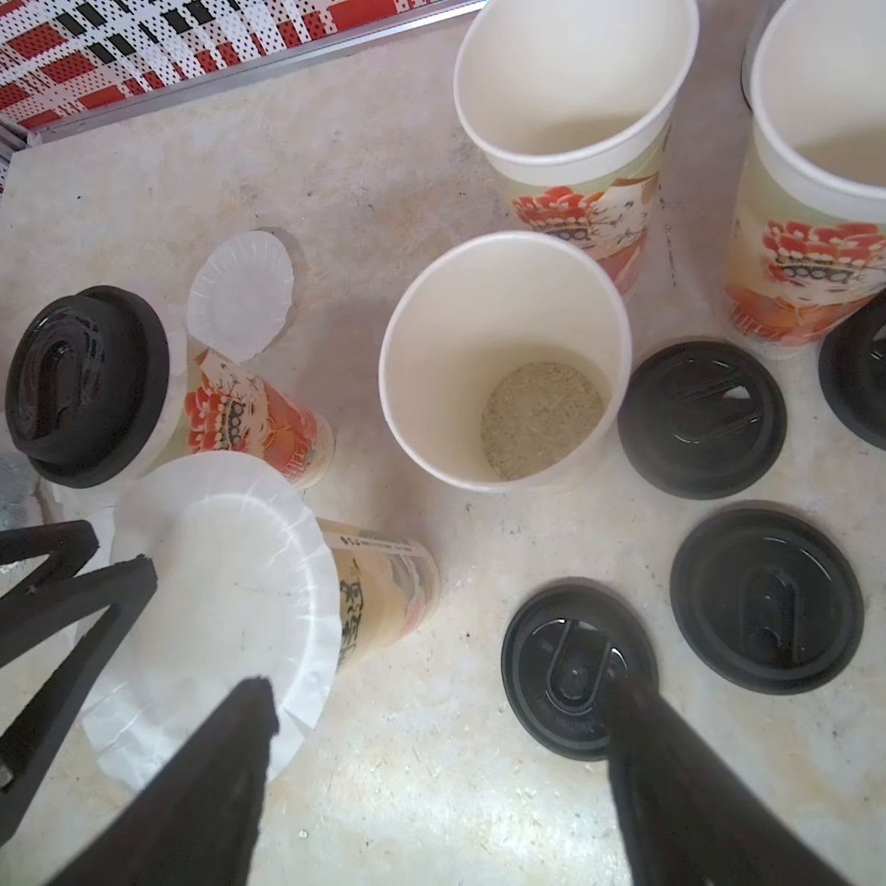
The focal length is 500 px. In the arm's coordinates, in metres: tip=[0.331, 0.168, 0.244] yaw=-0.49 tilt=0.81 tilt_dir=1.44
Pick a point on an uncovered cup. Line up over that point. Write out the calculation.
Uncovered cup: at (514, 303)
Going straight down, the gripper lands at: (565, 634)
Error right in the image ~ 0.001 m
Error up in the image ~ 0.134 m
Image right, in the arm's axes = (cos(yaw), sin(yaw)) = (cos(-0.49), sin(-0.49)) = (0.882, -0.471)
Image up, in the arm's axes = (-sin(yaw), cos(yaw)) = (0.471, 0.882)
Move = error right * image right + error up * image up = 0.001 * (0.882, -0.471) + 0.134 * (0.471, 0.882) = (0.064, 0.118) m
New position = tip + move = (0.331, 0.168) + (0.064, 0.118) = (0.395, 0.286) m
Distance to move = sqrt(0.064**2 + 0.118**2) = 0.134 m
Lined up already (within 0.02 m)? 0.134 >= 0.02, so no
